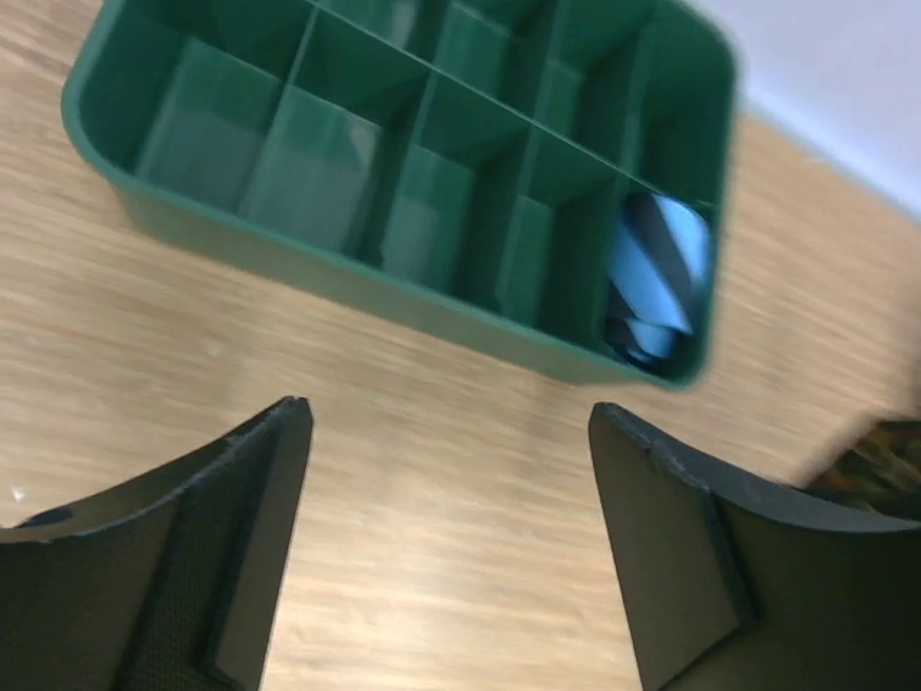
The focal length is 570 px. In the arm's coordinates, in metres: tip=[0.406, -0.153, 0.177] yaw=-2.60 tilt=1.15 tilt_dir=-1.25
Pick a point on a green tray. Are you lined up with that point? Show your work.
Green tray: at (541, 97)
Going straight down, the gripper lands at: (314, 444)
Offset right in the picture ≈ 0.098 m
Offset up in the picture ≈ 0.187 m
Picture right, in the arm's axes = (cos(yaw), sin(yaw)) = (cos(-2.60), sin(-2.60)) = (-0.857, -0.516)
Picture up, in the arm's axes = (-sin(yaw), cos(yaw)) = (0.516, -0.857)
Move = offset right · picture right + offset up · picture up = 0.098 · (-0.857, -0.516) + 0.187 · (0.516, -0.857) = (0.013, -0.211) m
New position = tip + move = (0.406, -0.153) + (0.013, -0.211) = (0.419, -0.364) m
Length of the move = √(0.013² + (-0.211)²) = 0.211 m
Lined up (within 0.02 m)? 0.211 ≥ 0.02, so no
